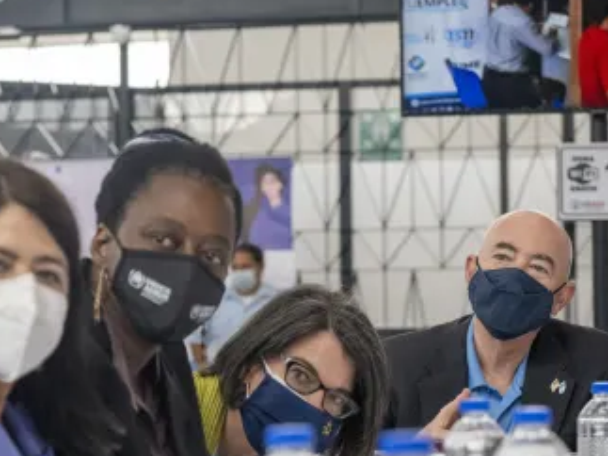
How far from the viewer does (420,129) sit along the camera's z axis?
522 inches

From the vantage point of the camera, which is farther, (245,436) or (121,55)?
(121,55)

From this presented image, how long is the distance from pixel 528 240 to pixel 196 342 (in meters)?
4.65

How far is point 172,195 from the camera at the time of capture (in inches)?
135

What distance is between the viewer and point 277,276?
1096 cm

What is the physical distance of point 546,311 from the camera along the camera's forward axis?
17.0 ft

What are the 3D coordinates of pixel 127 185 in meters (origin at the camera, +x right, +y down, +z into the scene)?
(-0.33, -0.08, 3.44)

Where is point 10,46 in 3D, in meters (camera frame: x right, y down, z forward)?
(-2.04, -1.27, 12.90)

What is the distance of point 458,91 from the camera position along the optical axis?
27.6 feet

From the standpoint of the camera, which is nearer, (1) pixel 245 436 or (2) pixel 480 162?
(1) pixel 245 436

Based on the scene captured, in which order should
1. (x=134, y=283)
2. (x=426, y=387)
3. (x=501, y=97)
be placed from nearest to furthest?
(x=134, y=283), (x=426, y=387), (x=501, y=97)

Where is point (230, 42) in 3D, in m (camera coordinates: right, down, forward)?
(-0.51, -1.27, 12.84)

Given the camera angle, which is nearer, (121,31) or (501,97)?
(501,97)

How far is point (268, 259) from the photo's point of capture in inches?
434

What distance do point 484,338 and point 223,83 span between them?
794 cm

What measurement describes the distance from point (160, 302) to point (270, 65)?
987cm

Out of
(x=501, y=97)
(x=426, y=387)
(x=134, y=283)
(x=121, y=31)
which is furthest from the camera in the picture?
(x=121, y=31)

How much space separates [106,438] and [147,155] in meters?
0.69

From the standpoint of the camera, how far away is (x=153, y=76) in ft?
41.7

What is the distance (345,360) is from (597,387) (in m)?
1.23

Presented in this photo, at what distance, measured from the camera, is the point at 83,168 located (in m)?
9.71

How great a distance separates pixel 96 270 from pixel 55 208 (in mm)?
791

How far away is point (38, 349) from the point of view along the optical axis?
8.56 ft
